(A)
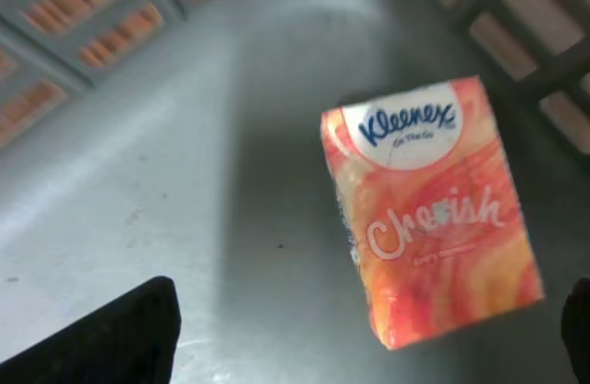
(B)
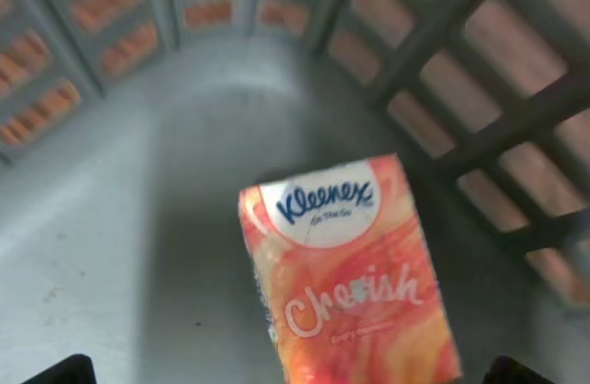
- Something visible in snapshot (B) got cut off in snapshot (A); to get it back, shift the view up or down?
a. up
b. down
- a
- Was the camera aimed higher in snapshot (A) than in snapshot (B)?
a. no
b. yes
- a
